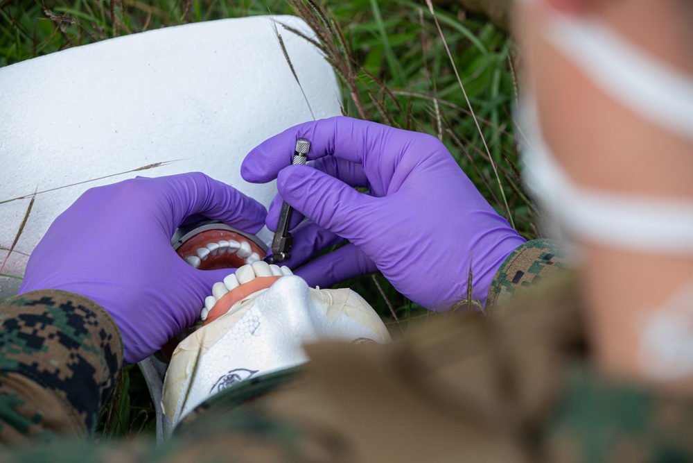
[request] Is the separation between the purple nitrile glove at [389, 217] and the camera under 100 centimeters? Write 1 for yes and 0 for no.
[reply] 1
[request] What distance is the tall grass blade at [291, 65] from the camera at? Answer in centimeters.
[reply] 55.4 centimeters
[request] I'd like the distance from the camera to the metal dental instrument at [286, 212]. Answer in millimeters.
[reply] 550 millimeters
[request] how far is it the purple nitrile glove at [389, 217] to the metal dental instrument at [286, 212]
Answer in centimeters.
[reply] 7.2 centimeters
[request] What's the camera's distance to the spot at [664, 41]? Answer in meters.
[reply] 0.282 meters
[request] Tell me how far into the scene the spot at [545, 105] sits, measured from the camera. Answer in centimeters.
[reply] 29.4 centimeters
